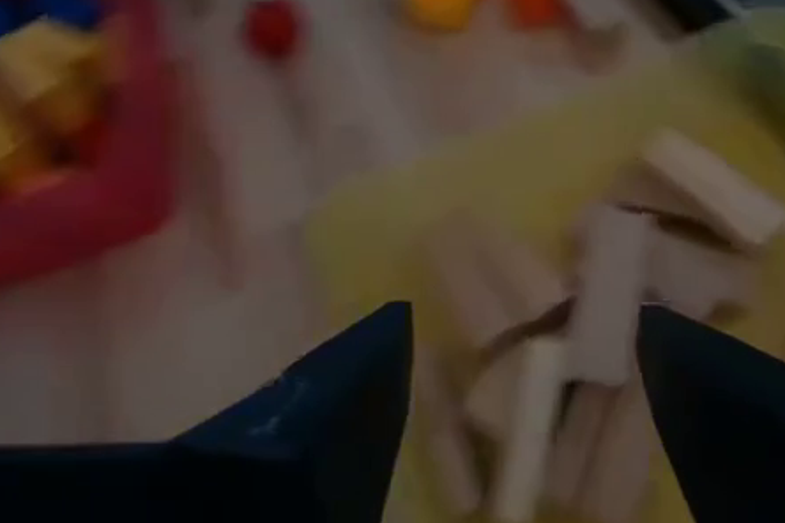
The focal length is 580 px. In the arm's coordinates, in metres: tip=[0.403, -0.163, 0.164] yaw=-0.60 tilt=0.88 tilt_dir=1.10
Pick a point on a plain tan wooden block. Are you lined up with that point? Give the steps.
Plain tan wooden block: at (591, 400)
Where the gripper would land, going straight down: (558, 444)
Error right in the picture: about 0.014 m
Error up in the picture: about 0.017 m
Picture right, in the arm's axes = (cos(yaw), sin(yaw)) = (cos(-0.60), sin(-0.60)) = (0.825, -0.565)
Picture up, in the arm's axes = (-sin(yaw), cos(yaw)) = (0.565, 0.825)
Move = error right * picture right + error up * picture up = 0.014 * (0.825, -0.565) + 0.017 * (0.565, 0.825) = (0.021, 0.006) m
Target = tip + move = (0.403, -0.163) + (0.021, 0.006) = (0.424, -0.157) m
Length of the move = sqrt(0.021^2 + 0.006^2) = 0.022 m
Lined up (within 0.02 m)? 0.022 >= 0.02, so no
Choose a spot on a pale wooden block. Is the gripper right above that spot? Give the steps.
Pale wooden block: at (748, 216)
Where the gripper would land, going straight down: (558, 444)
Error right in the picture: about 0.093 m
Error up in the picture: about 0.098 m
Picture right, in the arm's axes = (cos(yaw), sin(yaw)) = (cos(-0.60), sin(-0.60)) = (0.825, -0.565)
Picture up, in the arm's axes = (-sin(yaw), cos(yaw)) = (0.565, 0.825)
Move = error right * picture right + error up * picture up = 0.093 * (0.825, -0.565) + 0.098 * (0.565, 0.825) = (0.132, 0.028) m
Target = tip + move = (0.403, -0.163) + (0.132, 0.028) = (0.535, -0.135) m
Length of the move = sqrt(0.132^2 + 0.028^2) = 0.135 m
Lined up (within 0.02 m)? 0.135 >= 0.02, so no
